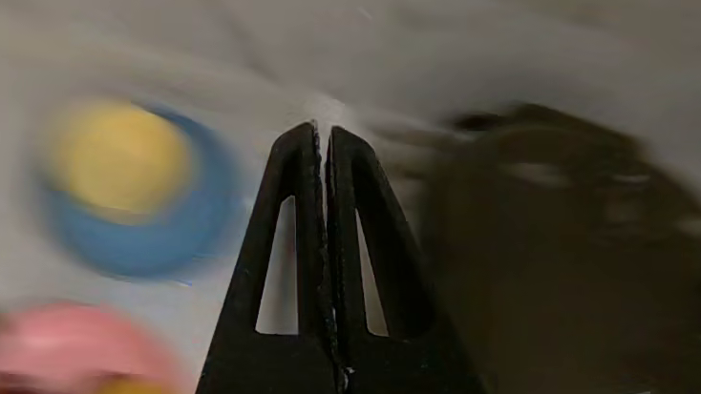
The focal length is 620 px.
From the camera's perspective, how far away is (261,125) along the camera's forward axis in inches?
26.34

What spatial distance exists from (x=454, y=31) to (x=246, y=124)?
0.231 metres

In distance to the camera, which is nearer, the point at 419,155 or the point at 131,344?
the point at 131,344

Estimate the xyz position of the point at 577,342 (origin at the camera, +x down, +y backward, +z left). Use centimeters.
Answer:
(9.7, -44.3, -14.8)

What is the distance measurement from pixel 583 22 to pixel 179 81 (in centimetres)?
39.4

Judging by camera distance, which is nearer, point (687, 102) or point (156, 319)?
point (156, 319)

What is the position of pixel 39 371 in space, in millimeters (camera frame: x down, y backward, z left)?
(134, -446, 237)

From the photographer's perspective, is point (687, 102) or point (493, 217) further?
point (687, 102)

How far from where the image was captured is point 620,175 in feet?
1.713

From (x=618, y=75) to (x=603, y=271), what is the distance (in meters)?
0.272

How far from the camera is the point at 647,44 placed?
0.635 meters

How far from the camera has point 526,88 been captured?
0.676 m

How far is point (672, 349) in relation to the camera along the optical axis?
0.472m

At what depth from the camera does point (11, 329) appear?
0.448 meters

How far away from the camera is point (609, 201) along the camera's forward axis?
508mm

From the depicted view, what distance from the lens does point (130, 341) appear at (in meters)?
0.483

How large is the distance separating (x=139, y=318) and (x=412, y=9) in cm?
37.0

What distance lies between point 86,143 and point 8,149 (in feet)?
0.246

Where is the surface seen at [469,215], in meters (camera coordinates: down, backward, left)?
(0.013, -0.464, -0.083)

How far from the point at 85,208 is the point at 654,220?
18.18 inches

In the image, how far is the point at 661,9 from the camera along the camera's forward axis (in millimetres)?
601
